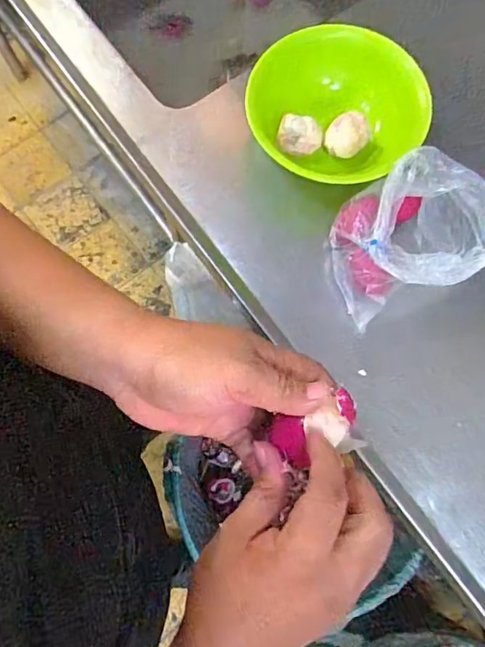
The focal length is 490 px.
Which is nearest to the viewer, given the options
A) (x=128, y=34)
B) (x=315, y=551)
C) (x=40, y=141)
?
(x=315, y=551)

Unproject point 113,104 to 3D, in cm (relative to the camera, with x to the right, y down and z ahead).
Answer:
(-15.6, -26.3, 58.1)

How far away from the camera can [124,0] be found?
105.4 cm

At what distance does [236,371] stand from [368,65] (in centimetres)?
42.2

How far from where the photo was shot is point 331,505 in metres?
0.259

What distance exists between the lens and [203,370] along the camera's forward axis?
0.906ft

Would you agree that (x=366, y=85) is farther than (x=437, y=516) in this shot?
Yes

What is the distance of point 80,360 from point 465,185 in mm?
403

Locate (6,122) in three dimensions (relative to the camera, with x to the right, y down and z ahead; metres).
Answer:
(-0.779, -0.664, 1.576)

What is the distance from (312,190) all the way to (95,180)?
1.160 m

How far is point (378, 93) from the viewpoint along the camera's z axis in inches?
21.27

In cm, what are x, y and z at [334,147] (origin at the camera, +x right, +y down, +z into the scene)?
(10.1, -19.4, 54.3)

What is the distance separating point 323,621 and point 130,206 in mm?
1392

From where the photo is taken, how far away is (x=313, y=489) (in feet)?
0.871

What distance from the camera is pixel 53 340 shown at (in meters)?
0.284

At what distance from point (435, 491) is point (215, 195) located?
15.46 inches

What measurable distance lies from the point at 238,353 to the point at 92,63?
1.632ft

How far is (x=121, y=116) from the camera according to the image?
22.47 inches

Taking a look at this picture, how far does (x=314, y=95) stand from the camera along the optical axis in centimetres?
56.2

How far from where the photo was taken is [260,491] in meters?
0.298

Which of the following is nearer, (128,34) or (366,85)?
(366,85)

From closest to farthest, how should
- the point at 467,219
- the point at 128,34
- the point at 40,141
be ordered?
1. the point at 467,219
2. the point at 128,34
3. the point at 40,141

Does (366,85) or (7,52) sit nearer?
(366,85)
